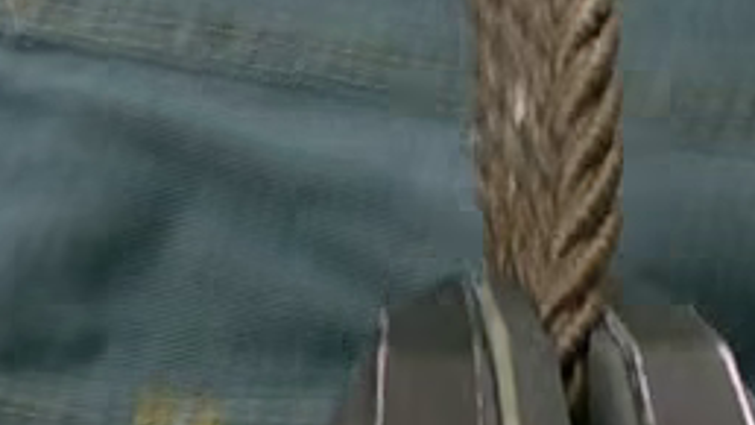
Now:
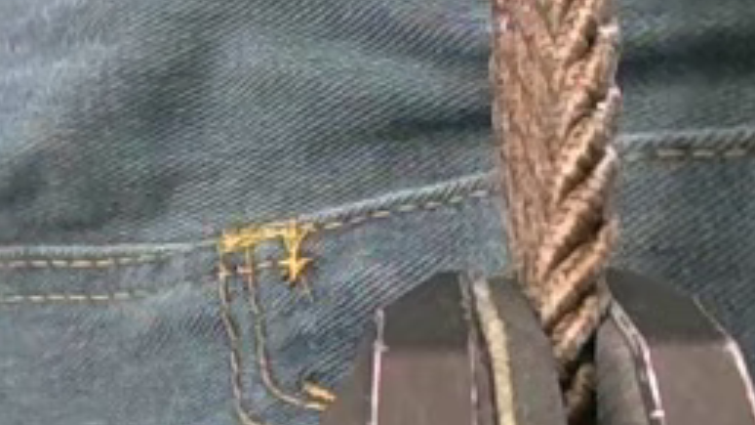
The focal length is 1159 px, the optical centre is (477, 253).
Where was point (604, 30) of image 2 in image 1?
moved
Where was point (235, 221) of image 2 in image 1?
[151, 402]
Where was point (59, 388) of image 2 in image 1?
out of view
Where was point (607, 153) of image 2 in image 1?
moved
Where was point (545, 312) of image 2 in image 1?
on the gripper
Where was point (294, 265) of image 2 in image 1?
out of view
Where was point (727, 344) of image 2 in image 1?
on the gripper
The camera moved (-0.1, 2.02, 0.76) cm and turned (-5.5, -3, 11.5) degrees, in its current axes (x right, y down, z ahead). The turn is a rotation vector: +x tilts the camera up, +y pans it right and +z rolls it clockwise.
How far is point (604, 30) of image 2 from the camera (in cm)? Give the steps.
In image 1: it moved, so can't triangulate
Estimated depth ≈ 8.6 cm
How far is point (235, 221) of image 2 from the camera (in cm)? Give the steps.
In image 1: (151, 402)
Lens distortion: small
Without the rotation = (151, 402) rotated by (5.5, 3, -11.5) degrees = (242, 344)
Parallax in y = 344 − 221 = 123 px
Pixels from centre = 344 − 253 = 91 px
Depth = (focal length × move down − pixels from centre × move ahead) ÷ parallax = (1159 × 2.02 − 91 × 0.76) ÷ 123 = (2341.18 − 69.16) ÷ 123 = 2272.02 ÷ 123 = 18.5 cm
